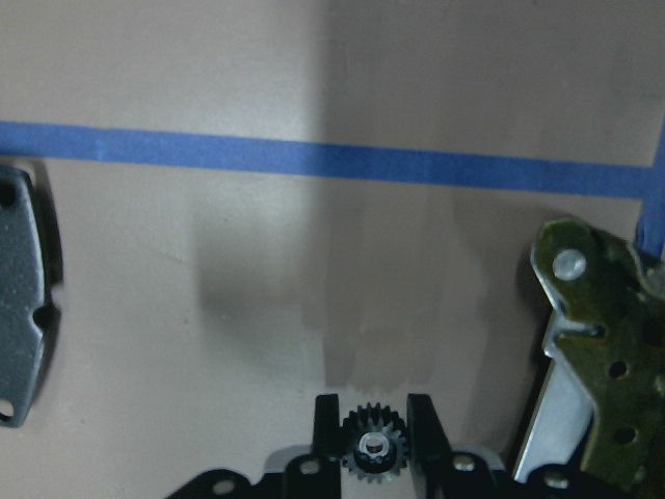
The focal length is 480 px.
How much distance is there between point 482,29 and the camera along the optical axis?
0.438 ft

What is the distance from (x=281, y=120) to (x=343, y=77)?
0.022 metres

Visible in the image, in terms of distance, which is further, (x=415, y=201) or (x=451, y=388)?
(x=451, y=388)

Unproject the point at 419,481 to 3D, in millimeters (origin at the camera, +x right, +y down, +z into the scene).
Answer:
(23, 63, 132)

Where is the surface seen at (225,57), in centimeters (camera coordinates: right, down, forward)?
(-3.1, -5.4, 13.5)

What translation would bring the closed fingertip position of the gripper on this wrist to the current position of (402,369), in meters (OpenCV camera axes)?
(0.011, -0.016, 0.008)

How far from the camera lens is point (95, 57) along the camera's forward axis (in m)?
0.134

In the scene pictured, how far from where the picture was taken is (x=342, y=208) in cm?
14.9

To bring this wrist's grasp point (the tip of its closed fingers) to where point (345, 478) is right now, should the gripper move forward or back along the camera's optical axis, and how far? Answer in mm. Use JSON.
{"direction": "forward", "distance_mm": 23}

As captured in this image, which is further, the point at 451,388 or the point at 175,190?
the point at 451,388

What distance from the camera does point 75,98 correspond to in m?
0.138

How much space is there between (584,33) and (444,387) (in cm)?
11.9

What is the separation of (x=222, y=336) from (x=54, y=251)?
59mm

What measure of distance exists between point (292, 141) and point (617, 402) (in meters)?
0.130

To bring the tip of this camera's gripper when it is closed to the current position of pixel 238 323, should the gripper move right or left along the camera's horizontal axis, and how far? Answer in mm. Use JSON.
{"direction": "left", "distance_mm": 45}

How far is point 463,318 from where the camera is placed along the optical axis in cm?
16.2

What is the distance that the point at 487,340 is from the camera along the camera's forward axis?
16.4cm

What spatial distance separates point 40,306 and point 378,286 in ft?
0.348

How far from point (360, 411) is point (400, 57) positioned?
0.345ft

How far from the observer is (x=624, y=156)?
14.5cm

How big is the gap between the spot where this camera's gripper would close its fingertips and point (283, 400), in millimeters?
33

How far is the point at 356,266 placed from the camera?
15.6 cm

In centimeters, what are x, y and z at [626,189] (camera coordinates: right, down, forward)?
(9.0, -1.9, 14.9)

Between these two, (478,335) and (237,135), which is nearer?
(237,135)

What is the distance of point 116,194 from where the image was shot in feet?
0.482
